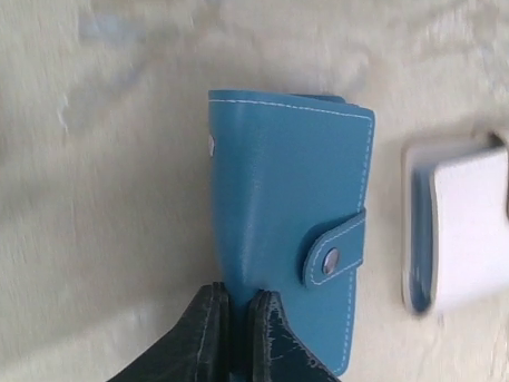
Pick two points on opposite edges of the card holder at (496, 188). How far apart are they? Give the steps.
Actual size: about 7.4 cm
Edges: (495, 133), (495, 291)
Size in pixels = 291 - 133 = 158 px
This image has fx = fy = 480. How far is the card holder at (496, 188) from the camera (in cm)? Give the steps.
Depth = focal length * actual size / size in pixels = 480 * 7.4 / 158 = 22.5 cm
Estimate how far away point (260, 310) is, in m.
0.117
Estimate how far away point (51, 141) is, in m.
0.148
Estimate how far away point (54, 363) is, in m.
0.160
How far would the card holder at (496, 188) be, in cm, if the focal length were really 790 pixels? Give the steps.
Depth = focal length * actual size / size in pixels = 790 * 7.4 / 158 = 37.0 cm
